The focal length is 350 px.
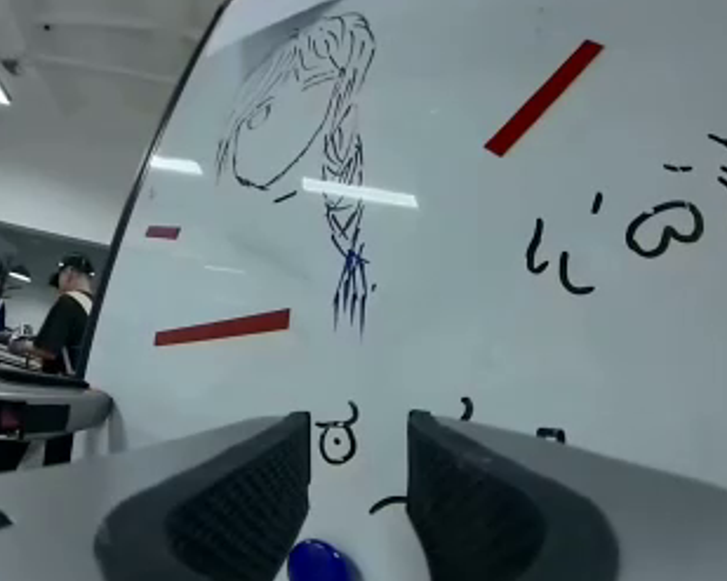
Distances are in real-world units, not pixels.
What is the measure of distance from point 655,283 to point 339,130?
0.585ft

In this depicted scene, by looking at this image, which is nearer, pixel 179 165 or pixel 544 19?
pixel 544 19

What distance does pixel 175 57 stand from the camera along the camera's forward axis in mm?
2617

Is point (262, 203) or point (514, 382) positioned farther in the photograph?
point (262, 203)

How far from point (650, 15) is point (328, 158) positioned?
193 millimetres

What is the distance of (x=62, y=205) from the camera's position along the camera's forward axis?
3.212 m

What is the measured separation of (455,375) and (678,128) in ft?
0.434

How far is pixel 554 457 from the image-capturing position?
78 mm

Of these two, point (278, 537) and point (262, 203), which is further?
point (262, 203)

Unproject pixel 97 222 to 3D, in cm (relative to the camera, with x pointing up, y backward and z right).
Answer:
(67.9, -339.3, -299.2)

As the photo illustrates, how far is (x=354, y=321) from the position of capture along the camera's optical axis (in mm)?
158

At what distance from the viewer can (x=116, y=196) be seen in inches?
135.15

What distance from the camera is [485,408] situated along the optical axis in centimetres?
12.0

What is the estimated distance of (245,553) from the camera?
78 mm

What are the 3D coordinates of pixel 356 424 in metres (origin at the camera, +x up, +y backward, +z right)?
(-0.055, -0.144, -0.003)

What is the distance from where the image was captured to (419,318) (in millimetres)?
143

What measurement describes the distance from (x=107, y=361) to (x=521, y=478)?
1.067 ft
